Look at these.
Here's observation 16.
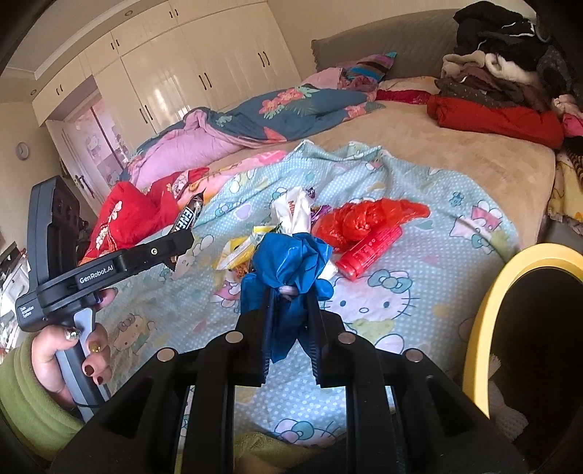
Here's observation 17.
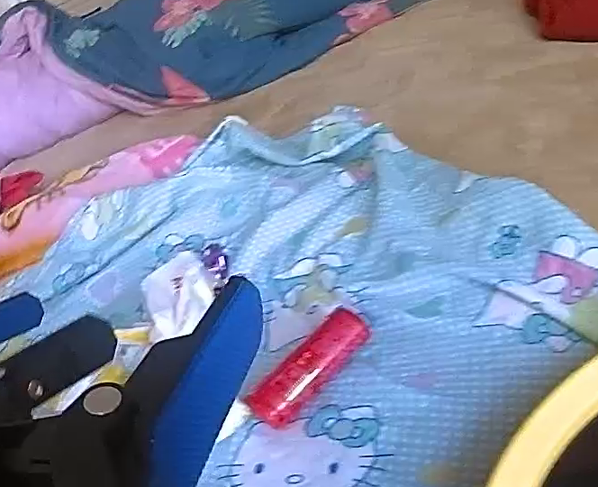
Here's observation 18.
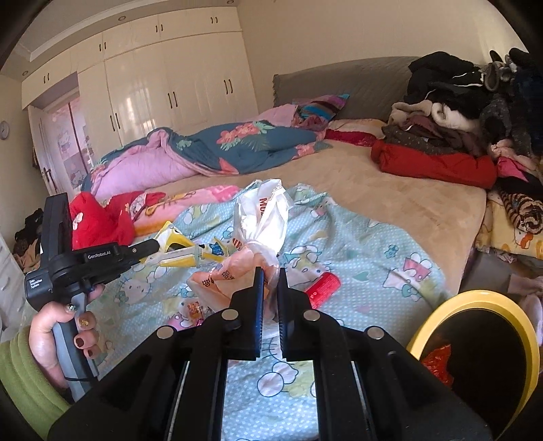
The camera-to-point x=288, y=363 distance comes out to 209 mm.
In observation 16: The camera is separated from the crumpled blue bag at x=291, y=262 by 119 mm.
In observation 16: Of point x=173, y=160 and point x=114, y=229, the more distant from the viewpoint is point x=173, y=160.
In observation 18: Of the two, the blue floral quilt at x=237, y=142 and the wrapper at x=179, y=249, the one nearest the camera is the wrapper.
